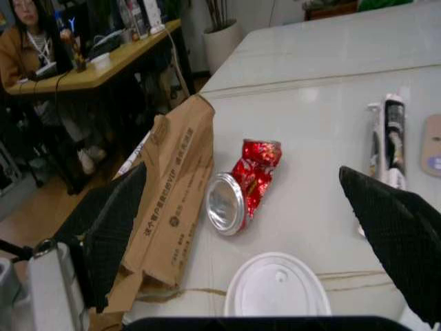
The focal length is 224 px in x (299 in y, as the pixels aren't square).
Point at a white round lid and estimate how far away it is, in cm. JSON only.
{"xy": [275, 293], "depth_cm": 19.2}
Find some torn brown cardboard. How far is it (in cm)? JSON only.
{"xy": [169, 200], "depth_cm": 29.8}
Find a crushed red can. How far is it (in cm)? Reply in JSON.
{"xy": [240, 189], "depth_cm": 24.6}
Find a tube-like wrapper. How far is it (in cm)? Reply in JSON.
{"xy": [389, 148], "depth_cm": 25.6}
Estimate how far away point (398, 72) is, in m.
0.403
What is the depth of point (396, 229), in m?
0.081
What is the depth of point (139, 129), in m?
2.190
